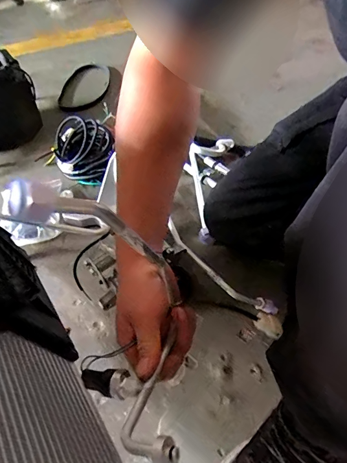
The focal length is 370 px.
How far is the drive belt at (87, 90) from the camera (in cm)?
118.3
